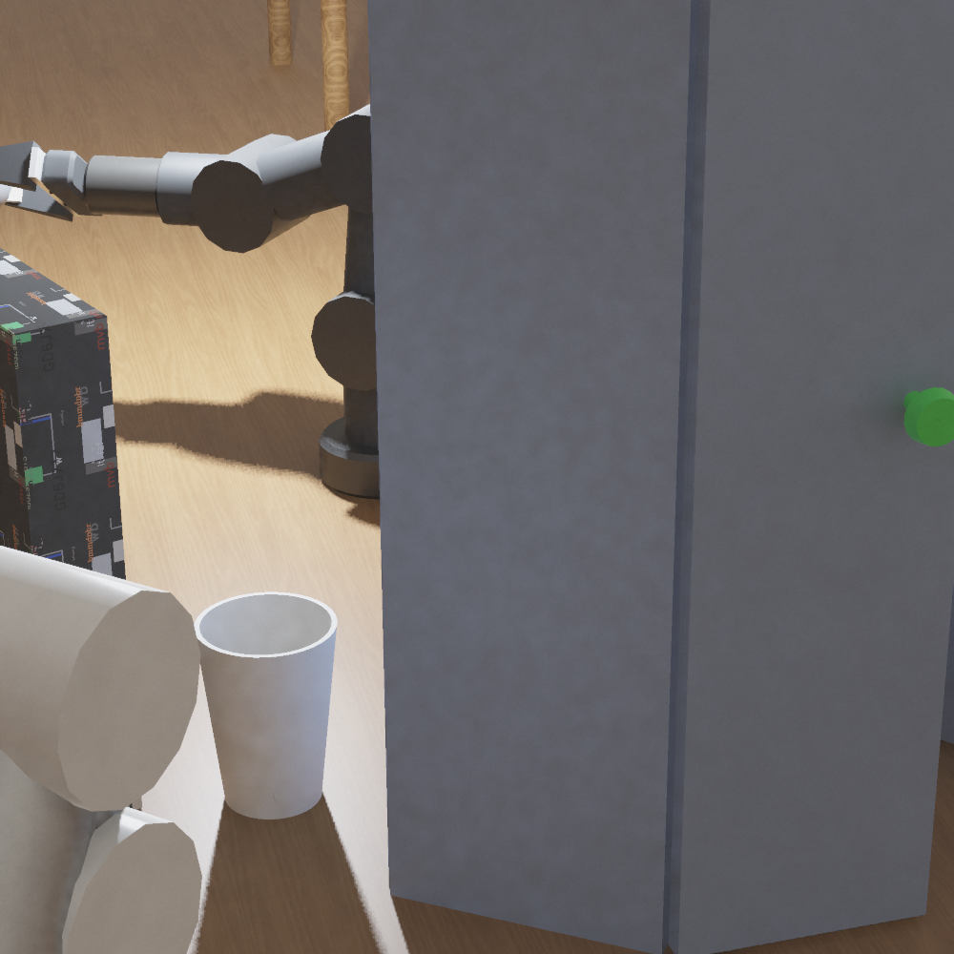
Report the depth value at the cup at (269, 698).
4.3 ft
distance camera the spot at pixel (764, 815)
3.9 ft
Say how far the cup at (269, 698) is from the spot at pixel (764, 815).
0.9 ft
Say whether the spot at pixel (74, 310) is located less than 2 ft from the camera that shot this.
no
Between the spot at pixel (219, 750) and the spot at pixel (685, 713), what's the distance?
1.0 ft
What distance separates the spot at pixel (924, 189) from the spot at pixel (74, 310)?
1.5 ft
